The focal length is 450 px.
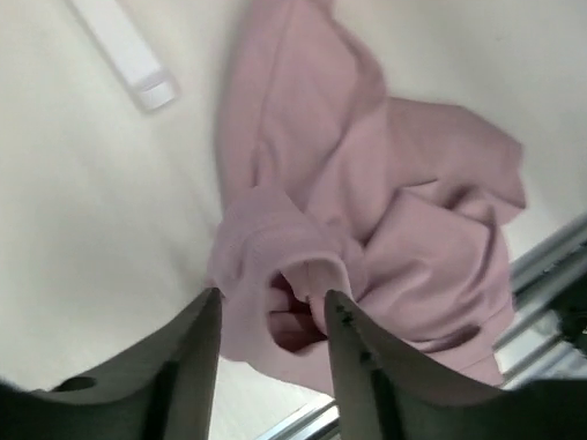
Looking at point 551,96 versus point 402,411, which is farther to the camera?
point 551,96

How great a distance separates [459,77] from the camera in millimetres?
420

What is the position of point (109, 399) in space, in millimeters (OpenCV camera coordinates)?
(-26, 25, 60)

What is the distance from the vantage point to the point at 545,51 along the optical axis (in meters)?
0.446

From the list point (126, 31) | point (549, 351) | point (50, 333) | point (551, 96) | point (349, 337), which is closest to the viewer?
point (349, 337)

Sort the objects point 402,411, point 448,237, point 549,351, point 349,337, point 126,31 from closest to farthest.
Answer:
point 402,411
point 349,337
point 126,31
point 448,237
point 549,351

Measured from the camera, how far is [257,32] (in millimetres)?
358

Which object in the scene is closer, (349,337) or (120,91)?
(349,337)

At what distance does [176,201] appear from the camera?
347mm

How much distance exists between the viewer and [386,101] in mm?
377

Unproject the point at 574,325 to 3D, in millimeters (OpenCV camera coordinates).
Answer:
(256, 96, 408)

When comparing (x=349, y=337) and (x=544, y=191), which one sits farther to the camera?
(x=544, y=191)

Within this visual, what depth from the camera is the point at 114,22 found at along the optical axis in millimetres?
338

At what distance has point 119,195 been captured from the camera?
0.338 m

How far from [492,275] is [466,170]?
9.5 centimetres

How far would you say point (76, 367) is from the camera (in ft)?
1.034

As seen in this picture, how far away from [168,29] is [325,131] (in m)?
0.149

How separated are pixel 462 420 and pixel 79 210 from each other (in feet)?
1.104

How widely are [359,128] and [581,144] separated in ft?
0.781

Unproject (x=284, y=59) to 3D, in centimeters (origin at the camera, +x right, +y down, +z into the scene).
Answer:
(-0.7, -12.8, 36.6)

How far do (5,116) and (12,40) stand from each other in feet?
0.190

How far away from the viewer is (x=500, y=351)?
395mm

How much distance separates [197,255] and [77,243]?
3.43 inches
